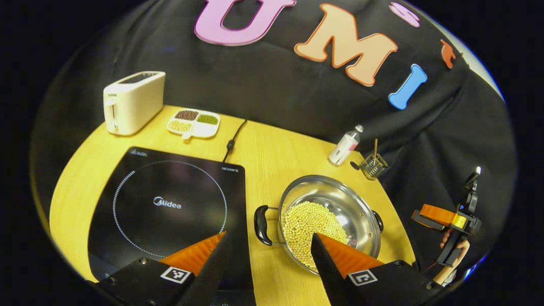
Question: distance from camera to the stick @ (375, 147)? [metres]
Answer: 0.607 metres

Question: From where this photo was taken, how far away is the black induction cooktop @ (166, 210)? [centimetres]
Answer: 20.1 centimetres

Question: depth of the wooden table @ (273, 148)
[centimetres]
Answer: 52.9 centimetres

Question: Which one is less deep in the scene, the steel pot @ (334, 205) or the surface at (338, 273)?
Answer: the surface at (338, 273)

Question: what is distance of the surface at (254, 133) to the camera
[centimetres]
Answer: 57.3 centimetres

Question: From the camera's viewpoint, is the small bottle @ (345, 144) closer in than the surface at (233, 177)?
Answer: no

